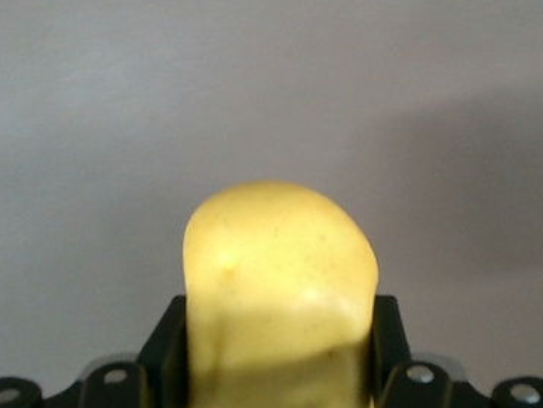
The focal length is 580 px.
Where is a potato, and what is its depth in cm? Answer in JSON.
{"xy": [276, 322], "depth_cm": 13.6}
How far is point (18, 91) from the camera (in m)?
0.310
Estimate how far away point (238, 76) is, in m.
0.297
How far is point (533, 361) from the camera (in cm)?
30.2
